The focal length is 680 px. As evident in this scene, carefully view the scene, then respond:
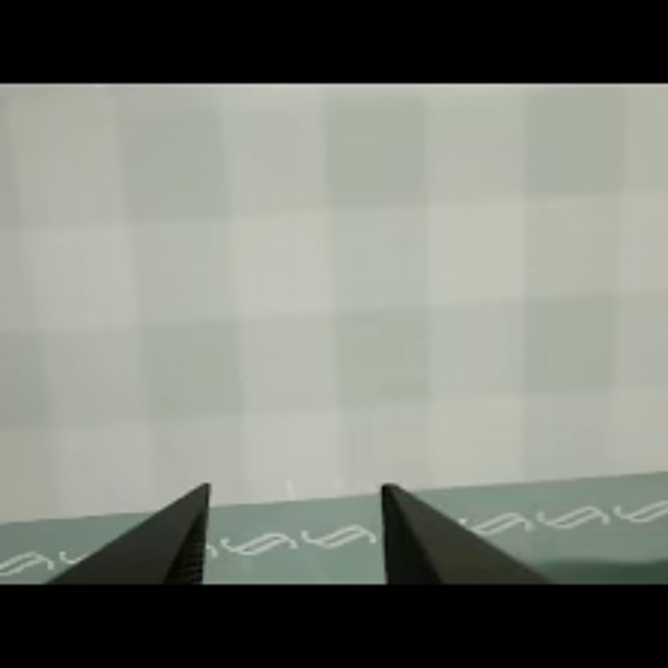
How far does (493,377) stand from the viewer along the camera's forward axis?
30.5cm

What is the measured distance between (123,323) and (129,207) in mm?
48

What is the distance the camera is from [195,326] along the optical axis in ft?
0.957

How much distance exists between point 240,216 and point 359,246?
2.05 inches

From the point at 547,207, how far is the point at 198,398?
0.171 m

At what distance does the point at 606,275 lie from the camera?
0.979 feet

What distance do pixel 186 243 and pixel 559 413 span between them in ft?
0.593

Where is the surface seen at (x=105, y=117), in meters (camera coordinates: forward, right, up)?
(0.272, -0.073, 0.101)

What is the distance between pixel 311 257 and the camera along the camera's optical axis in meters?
0.291

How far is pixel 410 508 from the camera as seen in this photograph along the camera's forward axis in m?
0.174

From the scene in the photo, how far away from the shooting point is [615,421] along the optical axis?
1.014 feet

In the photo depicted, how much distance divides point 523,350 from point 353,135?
119 mm

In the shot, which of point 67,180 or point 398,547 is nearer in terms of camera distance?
point 398,547

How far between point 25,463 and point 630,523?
0.278 m

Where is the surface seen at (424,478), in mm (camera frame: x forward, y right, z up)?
(312, 62, -49)

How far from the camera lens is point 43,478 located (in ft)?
0.989

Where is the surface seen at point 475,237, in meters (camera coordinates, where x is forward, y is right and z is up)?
(0.292, 0.079, 0.057)

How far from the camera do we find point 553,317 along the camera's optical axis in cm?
30.1

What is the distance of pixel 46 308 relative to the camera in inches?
11.26

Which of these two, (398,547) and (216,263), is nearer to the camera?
(398,547)
